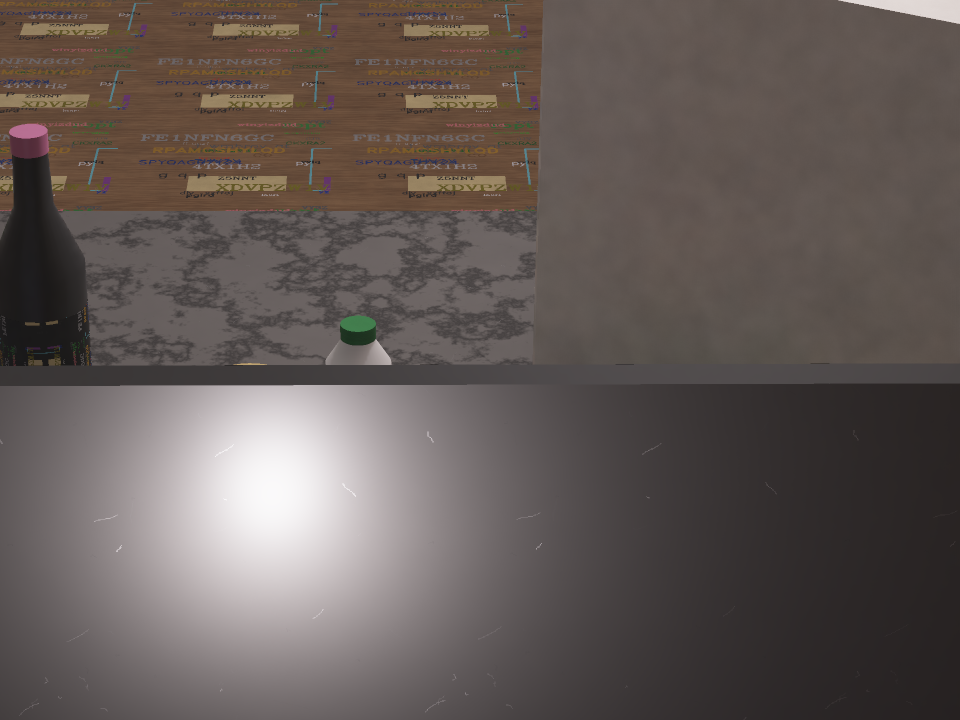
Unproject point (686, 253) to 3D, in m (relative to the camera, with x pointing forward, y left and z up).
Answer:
(1.955, -0.163, 0.084)

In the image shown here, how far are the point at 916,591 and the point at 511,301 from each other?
1194 millimetres

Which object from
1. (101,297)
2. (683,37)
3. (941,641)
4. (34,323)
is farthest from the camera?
(101,297)

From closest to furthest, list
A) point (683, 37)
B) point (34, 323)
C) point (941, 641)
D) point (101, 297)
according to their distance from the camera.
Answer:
point (941, 641) < point (683, 37) < point (34, 323) < point (101, 297)

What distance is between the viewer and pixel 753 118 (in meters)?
1.875

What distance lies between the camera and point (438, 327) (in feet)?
7.649

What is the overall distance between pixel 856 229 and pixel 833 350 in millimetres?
106

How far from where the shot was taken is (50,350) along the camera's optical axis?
6.599 ft

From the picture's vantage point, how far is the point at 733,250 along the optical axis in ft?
6.337

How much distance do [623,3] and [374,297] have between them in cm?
57.7

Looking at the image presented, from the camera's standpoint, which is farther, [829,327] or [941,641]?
[829,327]

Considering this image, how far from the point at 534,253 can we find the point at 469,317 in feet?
0.518

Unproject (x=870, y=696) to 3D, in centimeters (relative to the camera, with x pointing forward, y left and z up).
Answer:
(124.4, -19.6, -16.9)

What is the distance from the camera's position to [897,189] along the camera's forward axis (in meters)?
1.838

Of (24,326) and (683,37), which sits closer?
(683,37)

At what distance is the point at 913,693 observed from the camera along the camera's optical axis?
124.4 centimetres

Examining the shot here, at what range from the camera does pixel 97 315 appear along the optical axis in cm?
234.2

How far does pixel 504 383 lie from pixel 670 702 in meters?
0.201

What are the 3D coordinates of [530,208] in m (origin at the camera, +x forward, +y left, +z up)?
(4.335, -0.088, 0.265)

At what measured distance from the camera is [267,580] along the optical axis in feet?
3.932

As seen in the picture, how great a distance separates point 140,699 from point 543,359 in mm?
885

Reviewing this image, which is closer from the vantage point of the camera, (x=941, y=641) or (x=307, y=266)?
(x=941, y=641)

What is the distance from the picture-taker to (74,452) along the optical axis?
3.811 ft
